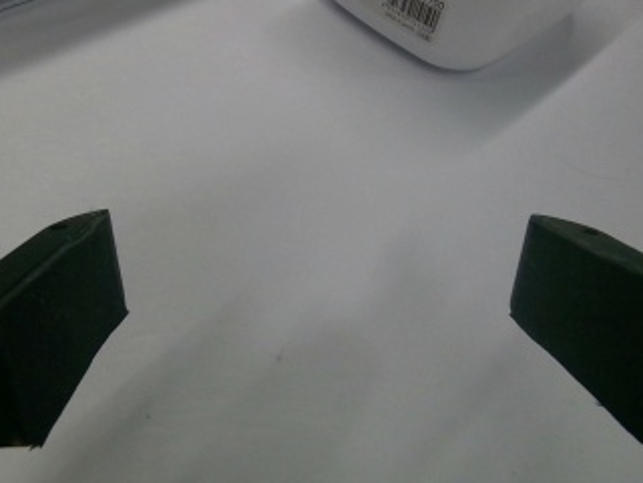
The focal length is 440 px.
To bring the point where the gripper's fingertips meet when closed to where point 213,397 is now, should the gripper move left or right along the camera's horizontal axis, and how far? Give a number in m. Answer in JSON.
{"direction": "left", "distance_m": 0.030}

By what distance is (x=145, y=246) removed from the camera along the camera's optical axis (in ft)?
0.45

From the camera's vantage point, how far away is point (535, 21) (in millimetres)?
200

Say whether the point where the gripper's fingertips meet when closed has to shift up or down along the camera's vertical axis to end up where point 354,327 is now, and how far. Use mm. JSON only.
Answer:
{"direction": "down", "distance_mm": 24}

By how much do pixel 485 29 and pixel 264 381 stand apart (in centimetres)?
16.1

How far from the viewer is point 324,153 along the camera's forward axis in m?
0.17

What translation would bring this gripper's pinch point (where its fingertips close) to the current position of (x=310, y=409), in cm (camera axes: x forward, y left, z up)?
(0.6, 0.4, -4.3)

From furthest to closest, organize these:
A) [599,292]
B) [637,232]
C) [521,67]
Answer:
[521,67] → [637,232] → [599,292]

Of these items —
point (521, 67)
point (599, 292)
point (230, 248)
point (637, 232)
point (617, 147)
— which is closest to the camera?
point (599, 292)

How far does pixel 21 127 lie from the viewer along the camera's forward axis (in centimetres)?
15.9

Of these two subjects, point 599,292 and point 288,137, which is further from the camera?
point 288,137

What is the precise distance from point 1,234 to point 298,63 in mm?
137

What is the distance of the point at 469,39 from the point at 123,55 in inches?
5.87

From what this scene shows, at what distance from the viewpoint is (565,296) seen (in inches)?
3.37

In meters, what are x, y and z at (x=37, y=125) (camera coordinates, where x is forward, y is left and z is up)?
(0.160, 0.110, 0.045)

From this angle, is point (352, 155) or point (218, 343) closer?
point (218, 343)

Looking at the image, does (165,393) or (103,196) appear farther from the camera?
(103,196)

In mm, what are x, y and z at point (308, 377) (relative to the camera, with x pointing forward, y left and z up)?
(123, 4, -38)

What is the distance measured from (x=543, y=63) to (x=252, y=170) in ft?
0.51

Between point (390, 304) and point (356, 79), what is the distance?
10.8cm

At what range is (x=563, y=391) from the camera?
0.13 metres

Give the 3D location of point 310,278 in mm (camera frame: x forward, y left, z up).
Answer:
(140, 4, -12)

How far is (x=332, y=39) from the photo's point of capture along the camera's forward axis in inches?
8.20

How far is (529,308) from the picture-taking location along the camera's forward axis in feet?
0.31

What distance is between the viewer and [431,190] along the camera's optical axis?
16.5cm

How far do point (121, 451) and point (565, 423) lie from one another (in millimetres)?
120

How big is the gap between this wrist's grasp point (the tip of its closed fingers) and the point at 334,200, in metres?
0.05
